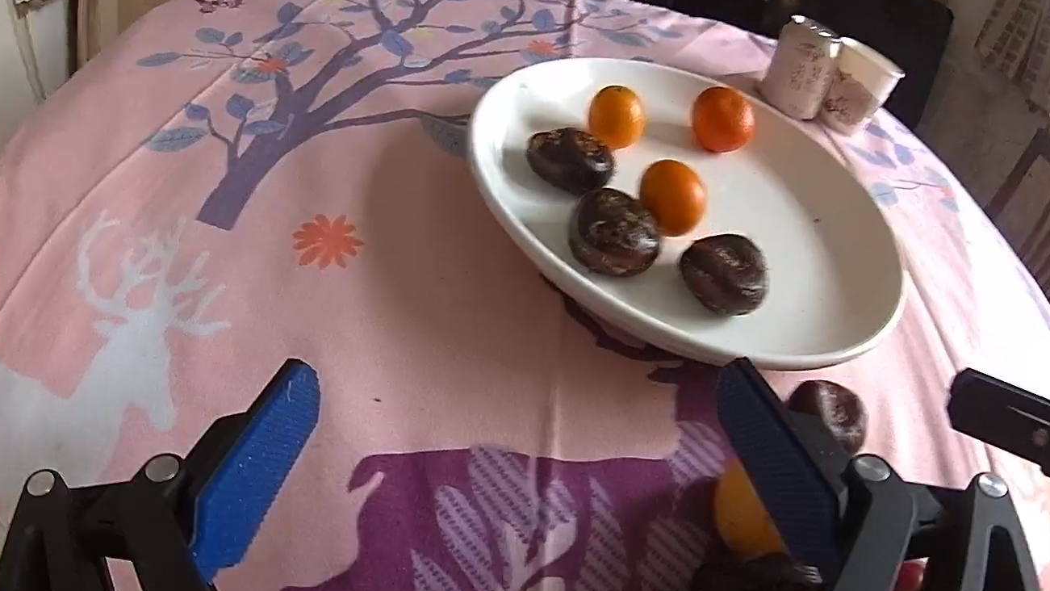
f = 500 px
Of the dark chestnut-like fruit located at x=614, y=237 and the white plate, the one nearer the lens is the dark chestnut-like fruit.
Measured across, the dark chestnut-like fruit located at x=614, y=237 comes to 41 mm.
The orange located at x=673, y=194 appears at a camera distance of 221 mm.
